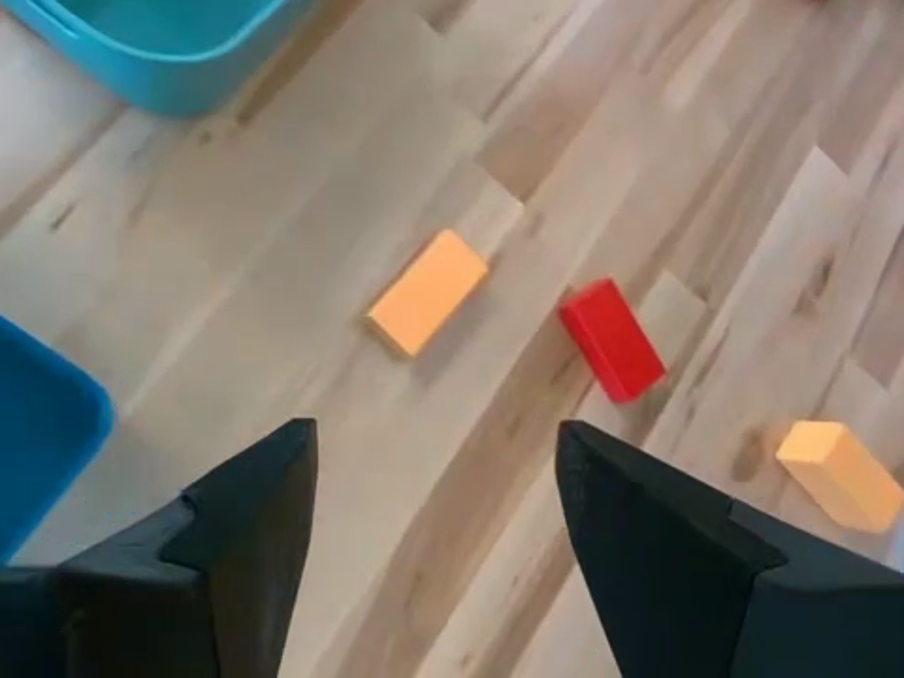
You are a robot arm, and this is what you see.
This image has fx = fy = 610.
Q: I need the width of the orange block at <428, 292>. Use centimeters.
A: 3.1 cm
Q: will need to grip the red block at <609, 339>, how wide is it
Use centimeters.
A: 3.5 cm
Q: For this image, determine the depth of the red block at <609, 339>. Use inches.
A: Depth: 12.4 in.
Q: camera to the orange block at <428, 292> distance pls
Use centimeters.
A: Somewhere near 29.1 cm.
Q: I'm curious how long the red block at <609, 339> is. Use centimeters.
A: Around 6.4 cm, longest side.
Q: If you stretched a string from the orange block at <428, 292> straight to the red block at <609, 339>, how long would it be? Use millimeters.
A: My estimate is 101 mm.
